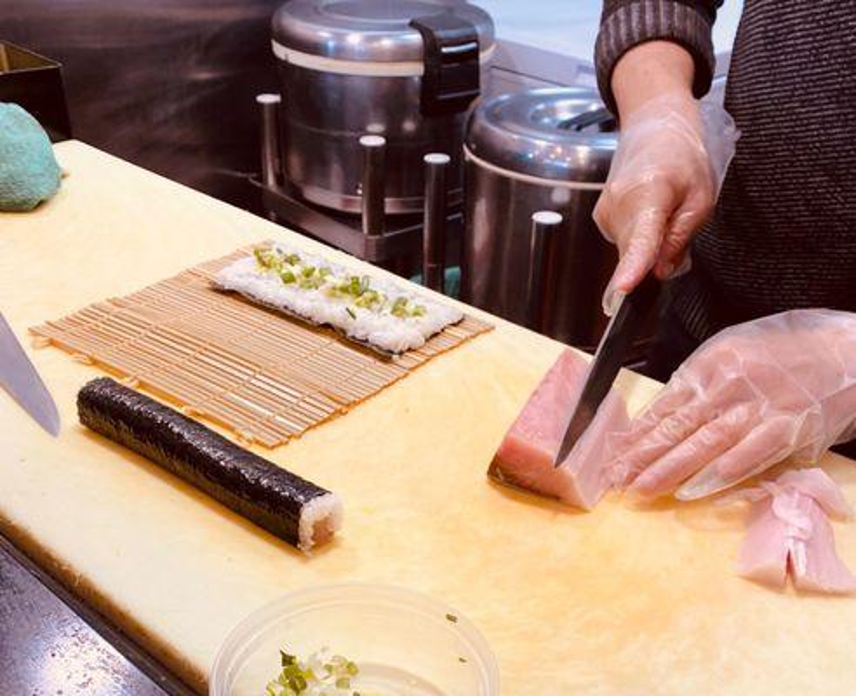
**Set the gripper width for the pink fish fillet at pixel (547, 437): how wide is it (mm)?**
roughly 91mm

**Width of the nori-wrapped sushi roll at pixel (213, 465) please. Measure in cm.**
roughly 3cm

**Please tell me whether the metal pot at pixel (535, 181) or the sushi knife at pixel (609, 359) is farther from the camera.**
the metal pot

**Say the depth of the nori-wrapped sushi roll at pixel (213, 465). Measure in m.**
roughly 0.90m

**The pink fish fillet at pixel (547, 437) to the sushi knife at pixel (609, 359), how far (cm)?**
roughly 7cm

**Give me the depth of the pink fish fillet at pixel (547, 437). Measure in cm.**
roughly 93cm

